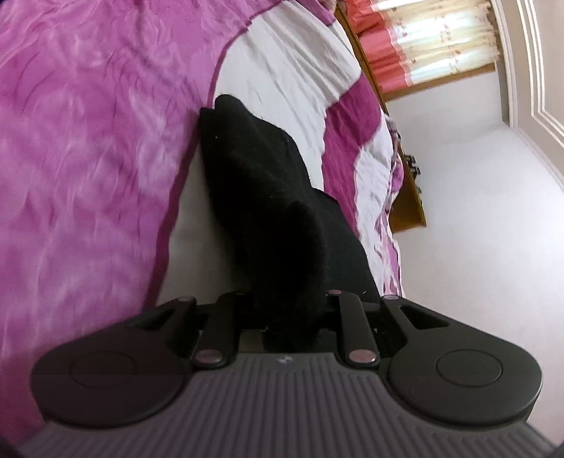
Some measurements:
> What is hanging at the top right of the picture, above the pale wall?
A reddish and white curtain
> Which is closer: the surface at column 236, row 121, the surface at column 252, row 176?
Going with the surface at column 252, row 176.
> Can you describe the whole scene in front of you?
I'm looking through a wide-angle lens at a bed or similar surface covered in purple and white fabric, with a piece of black cloth at my gripper. Behind it are a pale wall, part of a panelled white door or frame at the right, and a red-and-white curtain near the top.
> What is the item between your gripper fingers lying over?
Purple and white bedding
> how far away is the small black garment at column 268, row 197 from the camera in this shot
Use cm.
13.5 cm, roughly.
